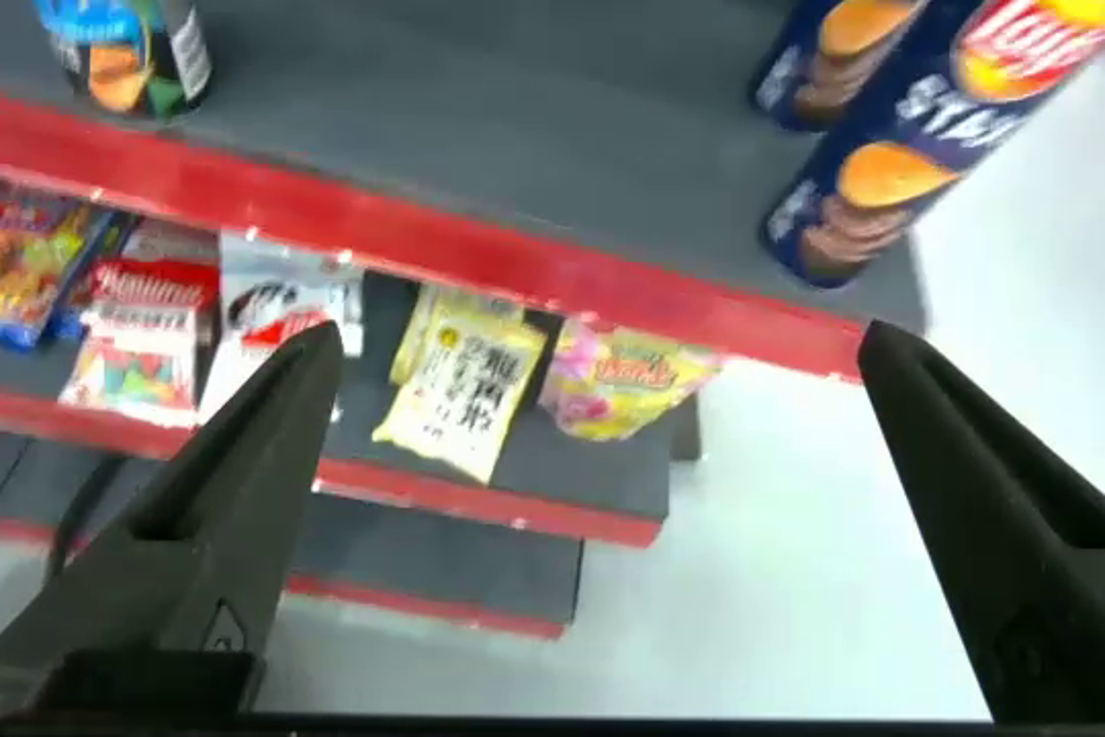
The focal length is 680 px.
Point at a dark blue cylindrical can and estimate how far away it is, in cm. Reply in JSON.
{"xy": [905, 154], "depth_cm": 30.9}
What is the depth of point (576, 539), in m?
1.157
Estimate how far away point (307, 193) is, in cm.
34.7
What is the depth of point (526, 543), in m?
1.134
